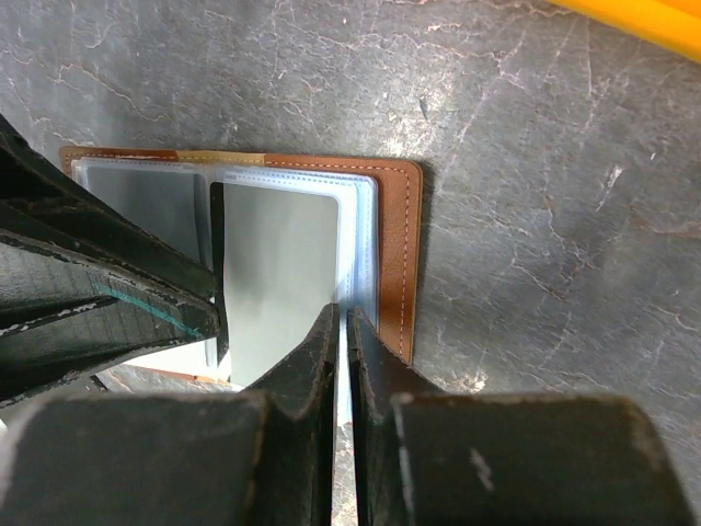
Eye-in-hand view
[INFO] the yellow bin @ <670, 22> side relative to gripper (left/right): Right.
